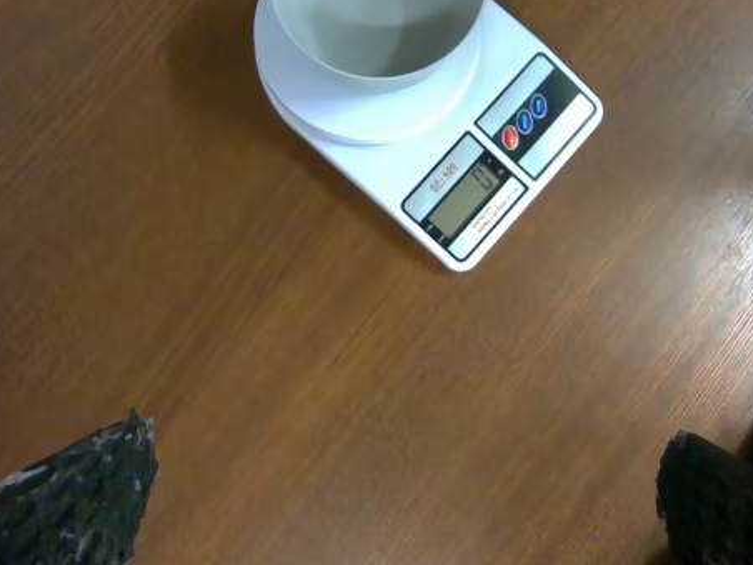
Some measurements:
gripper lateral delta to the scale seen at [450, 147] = 23mm to the right
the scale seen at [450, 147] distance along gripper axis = 278mm
